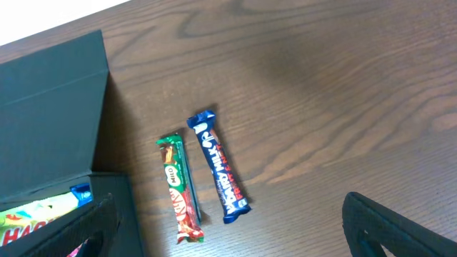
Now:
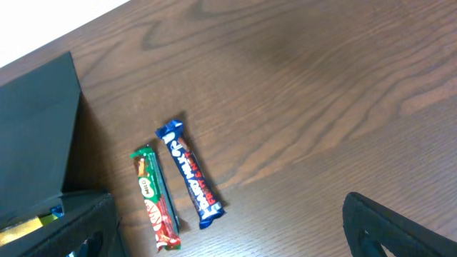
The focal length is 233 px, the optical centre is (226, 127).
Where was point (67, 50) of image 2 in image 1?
[98, 28]
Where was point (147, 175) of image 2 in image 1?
[174, 164]
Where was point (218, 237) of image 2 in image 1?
[239, 233]
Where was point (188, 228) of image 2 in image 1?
[210, 222]
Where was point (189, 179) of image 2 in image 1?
[218, 172]
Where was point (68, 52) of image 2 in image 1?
[99, 30]
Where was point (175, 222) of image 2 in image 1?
[196, 214]
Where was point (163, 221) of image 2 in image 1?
[187, 212]
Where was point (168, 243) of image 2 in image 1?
[190, 234]
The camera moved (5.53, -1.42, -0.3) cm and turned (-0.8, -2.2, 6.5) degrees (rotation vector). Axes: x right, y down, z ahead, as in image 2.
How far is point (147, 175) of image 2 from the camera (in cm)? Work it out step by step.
In image 1: (174, 164)
Lens distortion: small
Corrected for the turn = (174, 164) rotated by (0.8, 2.2, -6.5) degrees = (188, 166)
Disparity in x = 188 - 147 = 41 px
Pixels from centre = 188 - 226 = -38 px
Depth = (focal length · move right - pixels from centre · move ahead) / disparity = (233 · 5.53 - (-38) · (-0.3)) / 41 = (1288.49 - 11.4) / 41 = 1277.09 / 41 = 31.1 cm
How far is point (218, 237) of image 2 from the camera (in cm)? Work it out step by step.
In image 1: (239, 233)
Lens distortion: small
Corrected for the turn = (239, 233) rotated by (0.8, 2.2, -6.5) degrees = (260, 227)
Disparity in x = 260 - 218 = 42 px
Pixels from centre = 260 - 226 = 34 px
Depth = (focal length · move right - pixels from centre · move ahead) / disparity = (233 · 5.53 - 34 · (-0.3)) / 42 = (1288.49 - (-10.2)) / 42 = 1298.69 / 42 = 30.9 cm
